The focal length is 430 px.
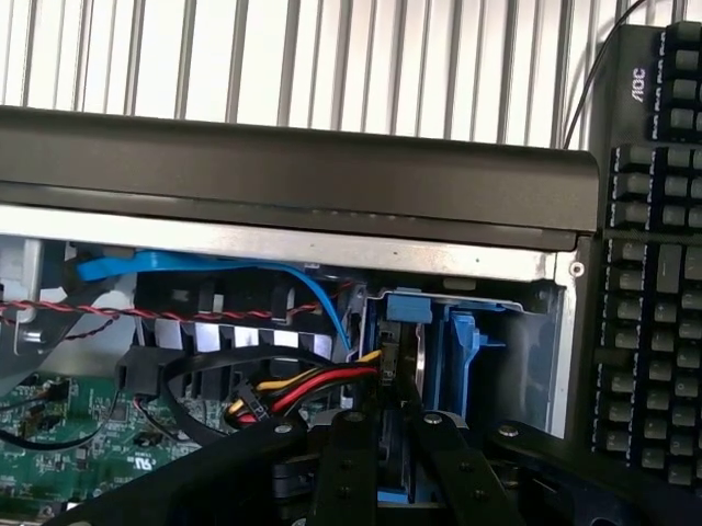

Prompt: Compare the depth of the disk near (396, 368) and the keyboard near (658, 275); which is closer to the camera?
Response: The disk

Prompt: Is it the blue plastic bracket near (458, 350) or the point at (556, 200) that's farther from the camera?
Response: The blue plastic bracket near (458, 350)

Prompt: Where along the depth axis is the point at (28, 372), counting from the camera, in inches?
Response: 9.7 in

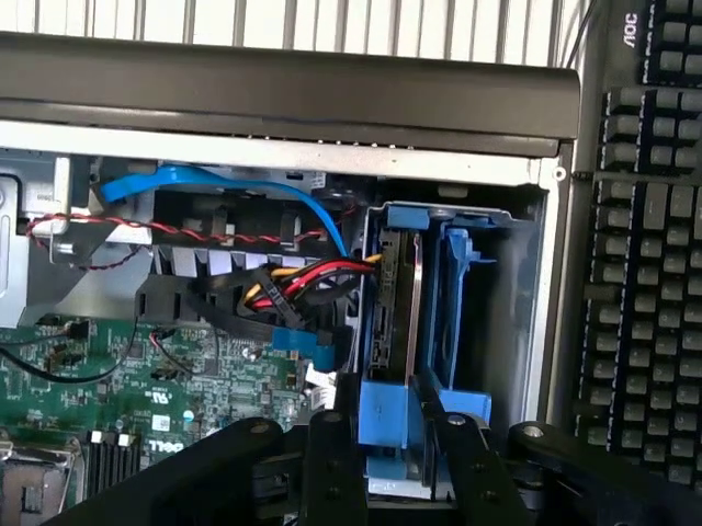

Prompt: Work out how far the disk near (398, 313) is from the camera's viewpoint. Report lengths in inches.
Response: 7.2 in

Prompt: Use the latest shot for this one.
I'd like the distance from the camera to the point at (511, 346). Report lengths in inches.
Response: 7.8 in

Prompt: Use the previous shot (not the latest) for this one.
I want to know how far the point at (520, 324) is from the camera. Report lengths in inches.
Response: 7.6 in

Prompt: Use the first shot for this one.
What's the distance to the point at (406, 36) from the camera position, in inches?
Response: 12.8 in

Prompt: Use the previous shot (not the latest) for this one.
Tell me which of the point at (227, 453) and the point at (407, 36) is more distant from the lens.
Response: The point at (407, 36)

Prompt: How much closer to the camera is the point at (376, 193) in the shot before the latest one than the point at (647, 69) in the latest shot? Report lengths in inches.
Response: 6.0 in

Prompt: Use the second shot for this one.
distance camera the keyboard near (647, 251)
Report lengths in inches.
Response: 11.6 in

